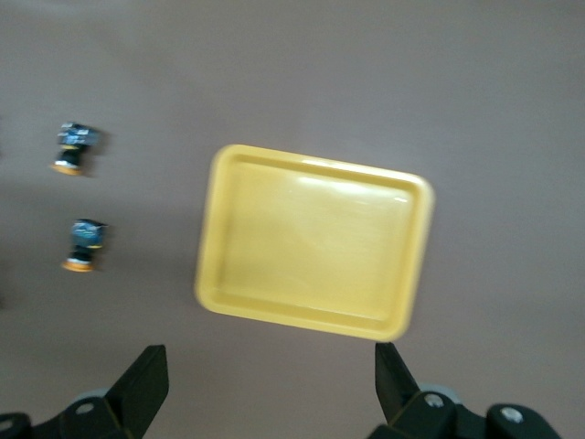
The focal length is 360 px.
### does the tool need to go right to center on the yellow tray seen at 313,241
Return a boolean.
true

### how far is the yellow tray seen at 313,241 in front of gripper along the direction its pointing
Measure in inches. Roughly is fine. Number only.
16

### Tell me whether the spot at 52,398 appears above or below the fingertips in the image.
below

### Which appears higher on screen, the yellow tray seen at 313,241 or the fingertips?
the yellow tray seen at 313,241

